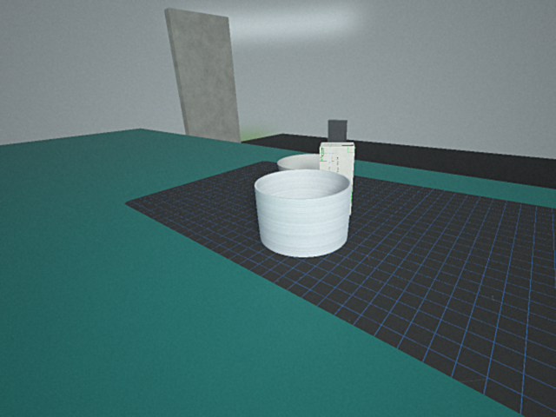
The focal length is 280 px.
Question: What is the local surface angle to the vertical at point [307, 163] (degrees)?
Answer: 24

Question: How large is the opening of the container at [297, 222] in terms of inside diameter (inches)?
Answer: 4.1

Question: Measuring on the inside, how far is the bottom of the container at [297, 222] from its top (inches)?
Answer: 2.5

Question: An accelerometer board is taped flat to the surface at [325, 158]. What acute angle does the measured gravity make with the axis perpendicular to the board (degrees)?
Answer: 90

